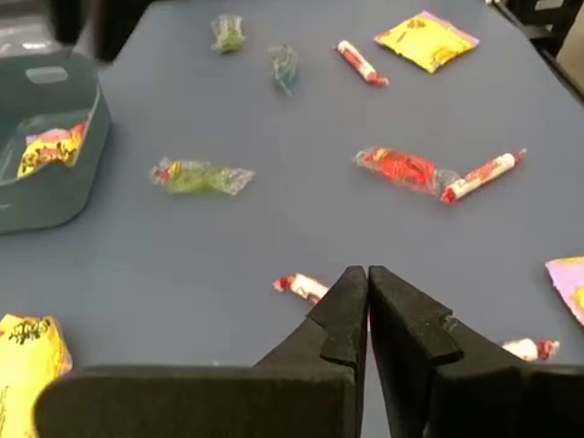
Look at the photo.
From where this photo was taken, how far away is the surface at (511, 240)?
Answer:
roughly 261 mm
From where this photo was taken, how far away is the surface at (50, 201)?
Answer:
roughly 290 mm
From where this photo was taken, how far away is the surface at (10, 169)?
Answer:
roughly 353 mm
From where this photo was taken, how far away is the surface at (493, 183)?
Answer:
roughly 293 mm
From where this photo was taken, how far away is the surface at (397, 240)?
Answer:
roughly 272 mm
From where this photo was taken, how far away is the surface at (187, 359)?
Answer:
roughly 238 mm
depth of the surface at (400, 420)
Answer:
roughly 77 mm
